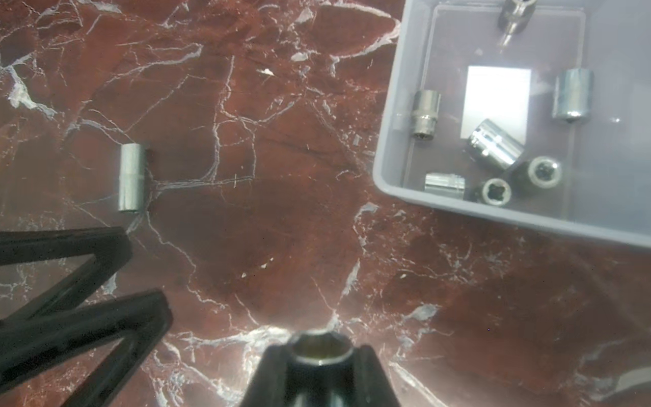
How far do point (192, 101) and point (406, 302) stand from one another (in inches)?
8.09

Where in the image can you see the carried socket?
(318, 405)

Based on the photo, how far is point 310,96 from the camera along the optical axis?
0.786 ft

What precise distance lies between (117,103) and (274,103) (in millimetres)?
142

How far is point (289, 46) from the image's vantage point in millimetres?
248

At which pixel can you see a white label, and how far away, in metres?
(497,98), 0.210 metres

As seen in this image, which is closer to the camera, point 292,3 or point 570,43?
point 570,43

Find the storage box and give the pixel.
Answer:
[576, 220]

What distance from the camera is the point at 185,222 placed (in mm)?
249

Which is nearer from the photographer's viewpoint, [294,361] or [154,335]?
[294,361]

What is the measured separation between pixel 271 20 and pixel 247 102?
6.5cm

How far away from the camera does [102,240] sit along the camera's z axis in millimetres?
159

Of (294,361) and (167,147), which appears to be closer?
(294,361)

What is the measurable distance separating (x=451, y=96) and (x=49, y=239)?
0.224 m

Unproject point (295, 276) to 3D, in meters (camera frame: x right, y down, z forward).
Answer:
(-0.020, 0.043, 0.226)

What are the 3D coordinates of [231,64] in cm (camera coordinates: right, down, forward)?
(-7.4, -10.2, 25.8)

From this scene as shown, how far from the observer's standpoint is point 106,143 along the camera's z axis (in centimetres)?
27.5

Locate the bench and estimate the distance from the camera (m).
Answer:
(260,119), 0.246 m

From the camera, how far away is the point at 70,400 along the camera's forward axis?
0.116m

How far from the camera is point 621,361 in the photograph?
18.4 cm

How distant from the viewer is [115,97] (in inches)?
11.01
